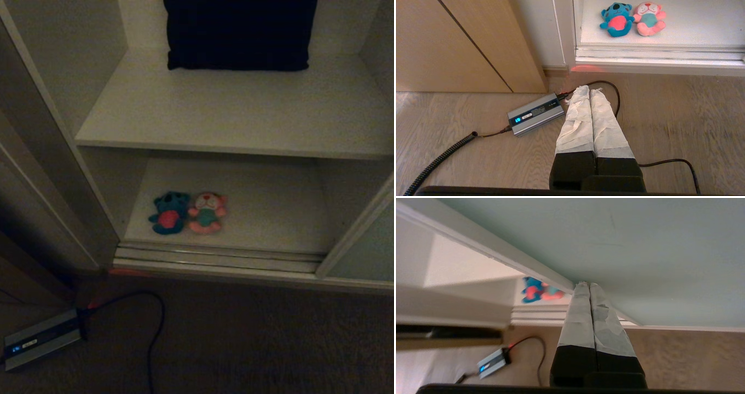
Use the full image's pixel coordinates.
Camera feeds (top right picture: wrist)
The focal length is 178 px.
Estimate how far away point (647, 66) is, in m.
0.81
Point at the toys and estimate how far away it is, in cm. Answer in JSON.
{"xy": [617, 19], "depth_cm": 79.5}
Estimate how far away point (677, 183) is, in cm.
64.6
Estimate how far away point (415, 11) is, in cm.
43.3
